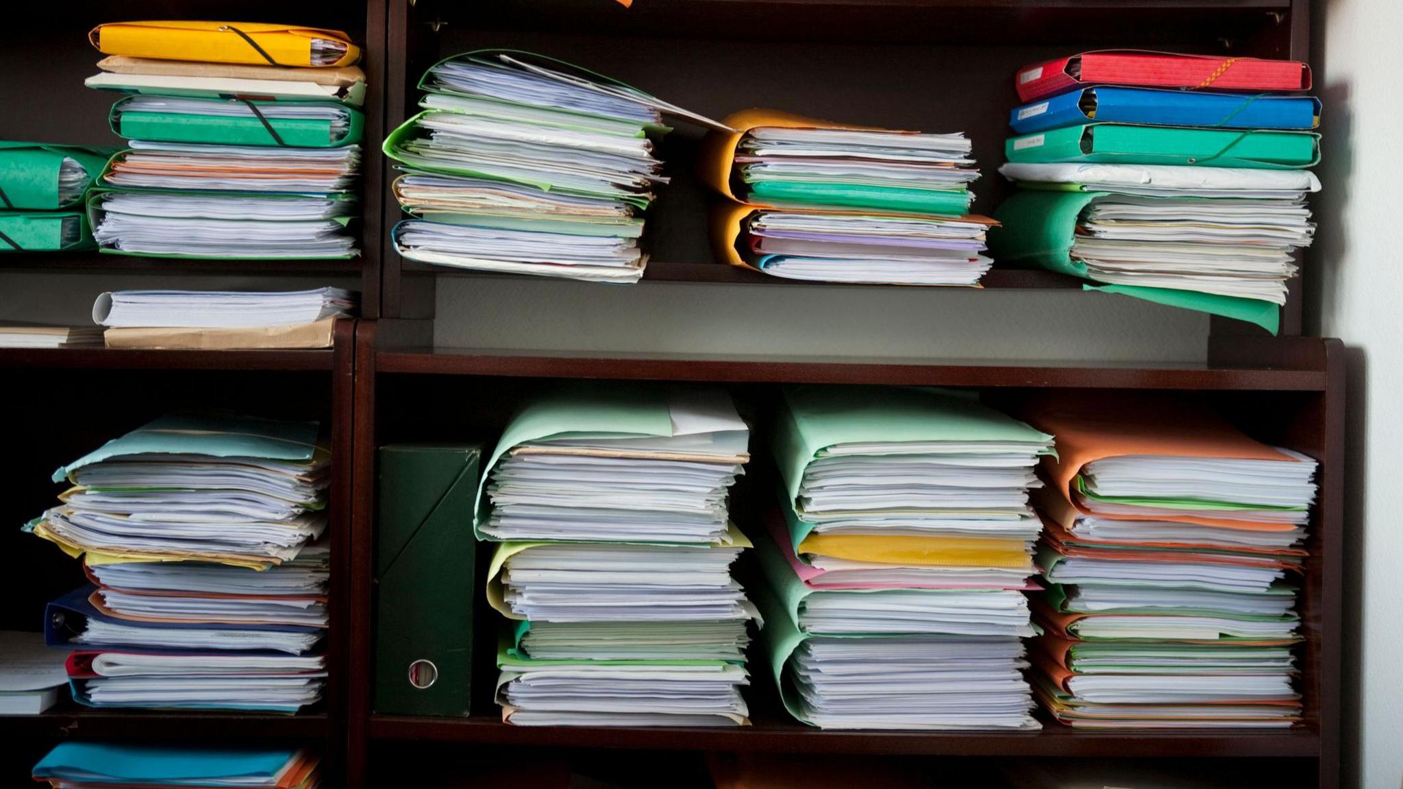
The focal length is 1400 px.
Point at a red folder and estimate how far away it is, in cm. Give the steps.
Pixel: (1159, 72)
Endpoints: (1019, 72), (1308, 72)
Apparent size = 1308 − 1019 = 289 px
Actual size ≈ 31.2 cm
Depth = focal length × actual size / apparent size = 1400 × 31.2 / 289 = 151.1 cm
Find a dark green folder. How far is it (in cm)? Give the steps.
Pixel: (1166, 147)
Endpoints: (1006, 143), (1318, 149)
Apparent size = √((1318 − 1006)² + (149 − 143)²) = 312 px
Actual size ≈ 33.7 cm
Depth = focal length × actual size / apparent size = 1400 × 33.7 / 312 = 151.2 cm
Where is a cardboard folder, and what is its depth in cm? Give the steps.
Pixel: (1166, 111)
Endpoints: (1012, 111), (1318, 111)
Apparent size = 1318 − 1012 = 306 px
Actual size ≈ 33.1 cm
Depth = focal length × actual size / apparent size = 1400 × 33.1 / 306 = 151.4 cm
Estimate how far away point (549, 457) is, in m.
1.46
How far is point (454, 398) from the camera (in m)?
1.80
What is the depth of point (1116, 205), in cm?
152.4
